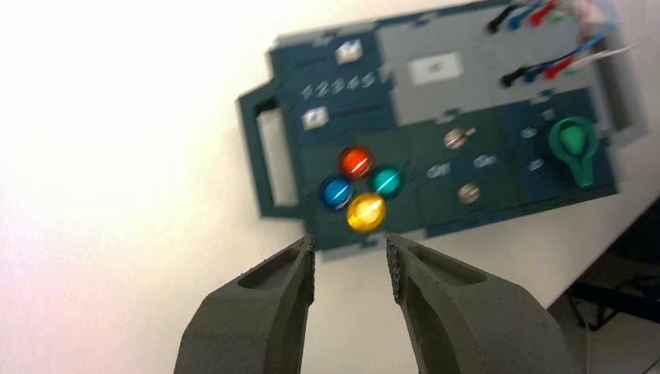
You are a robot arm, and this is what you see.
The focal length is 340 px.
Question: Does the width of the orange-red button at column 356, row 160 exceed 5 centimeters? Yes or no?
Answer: No

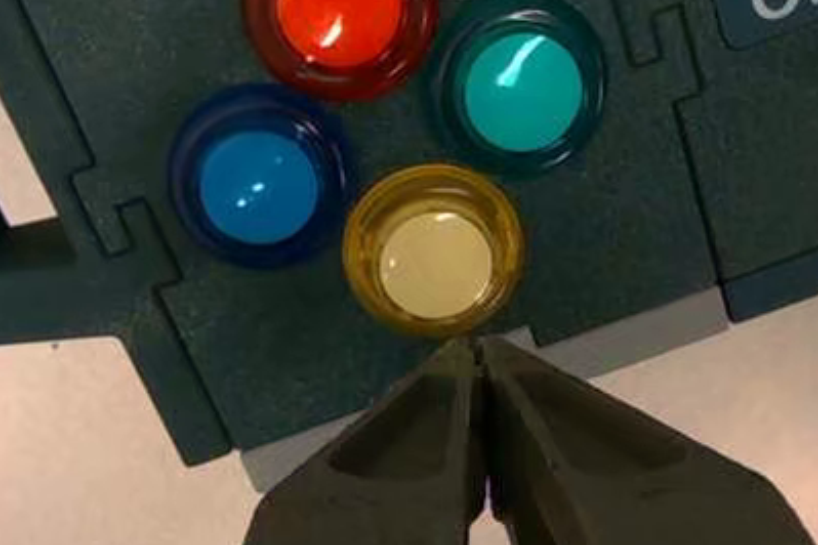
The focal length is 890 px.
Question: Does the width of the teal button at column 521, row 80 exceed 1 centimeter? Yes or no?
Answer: Yes

